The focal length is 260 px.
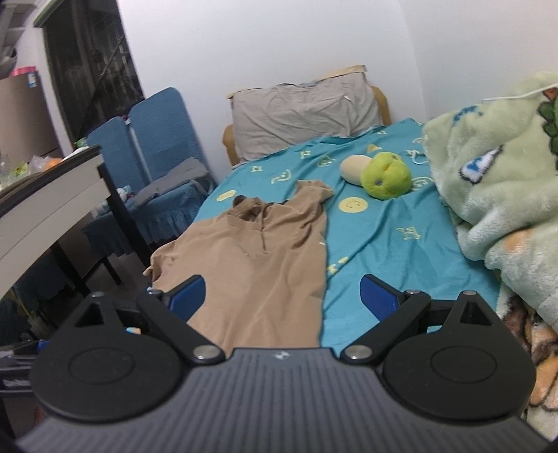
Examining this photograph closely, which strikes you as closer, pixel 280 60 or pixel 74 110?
pixel 280 60

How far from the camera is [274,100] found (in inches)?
42.74

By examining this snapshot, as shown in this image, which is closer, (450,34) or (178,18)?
(450,34)

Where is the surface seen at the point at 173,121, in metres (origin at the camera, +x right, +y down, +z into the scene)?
(-0.623, -0.530, 1.305)

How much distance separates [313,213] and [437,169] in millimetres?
260

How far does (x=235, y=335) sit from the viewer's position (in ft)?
1.026

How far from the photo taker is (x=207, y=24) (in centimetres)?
105.8

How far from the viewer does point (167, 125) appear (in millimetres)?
1309

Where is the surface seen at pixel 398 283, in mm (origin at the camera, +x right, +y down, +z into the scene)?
(163, 97, 334)

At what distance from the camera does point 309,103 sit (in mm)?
1064

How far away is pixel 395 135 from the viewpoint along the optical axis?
933mm

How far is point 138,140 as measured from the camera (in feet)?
4.341

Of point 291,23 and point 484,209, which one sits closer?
point 484,209

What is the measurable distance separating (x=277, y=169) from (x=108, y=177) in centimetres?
63.9

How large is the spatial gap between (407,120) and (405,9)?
2.044 ft

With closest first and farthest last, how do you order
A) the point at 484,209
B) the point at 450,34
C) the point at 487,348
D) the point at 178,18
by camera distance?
the point at 487,348, the point at 484,209, the point at 450,34, the point at 178,18

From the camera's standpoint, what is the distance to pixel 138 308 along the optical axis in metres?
0.073

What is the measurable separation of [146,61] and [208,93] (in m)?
0.470

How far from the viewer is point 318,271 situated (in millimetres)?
381

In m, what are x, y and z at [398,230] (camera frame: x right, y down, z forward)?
(0.218, 0.028, 0.457)

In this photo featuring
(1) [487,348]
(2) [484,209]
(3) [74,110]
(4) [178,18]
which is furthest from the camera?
(3) [74,110]

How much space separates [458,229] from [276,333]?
13.01 inches

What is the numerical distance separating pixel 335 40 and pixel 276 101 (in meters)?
0.469
